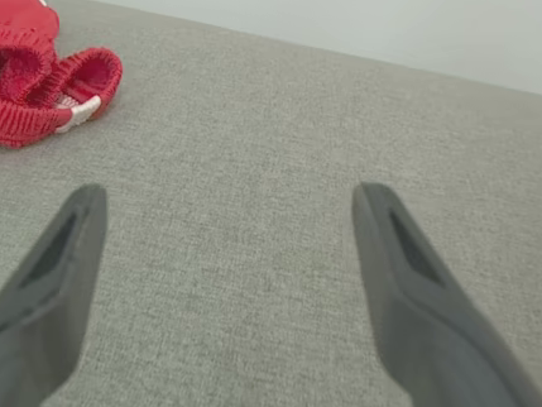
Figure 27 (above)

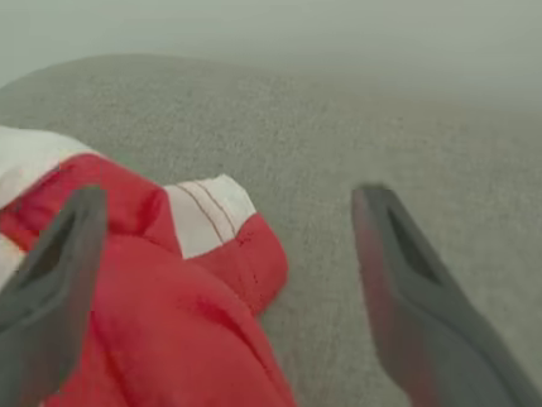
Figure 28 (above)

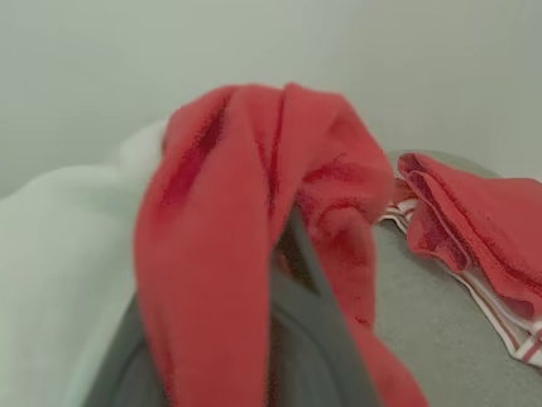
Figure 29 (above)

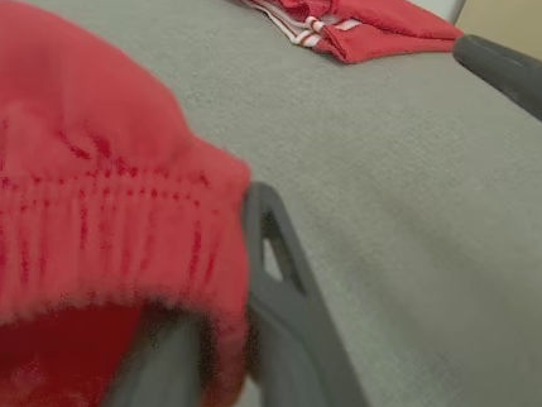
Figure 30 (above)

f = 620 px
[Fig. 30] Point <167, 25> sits 16.3in from the camera.
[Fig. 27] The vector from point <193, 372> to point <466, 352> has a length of 5.6in.
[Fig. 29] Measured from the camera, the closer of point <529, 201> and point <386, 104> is point <529, 201>.
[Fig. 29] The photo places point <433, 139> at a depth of 33.3in.
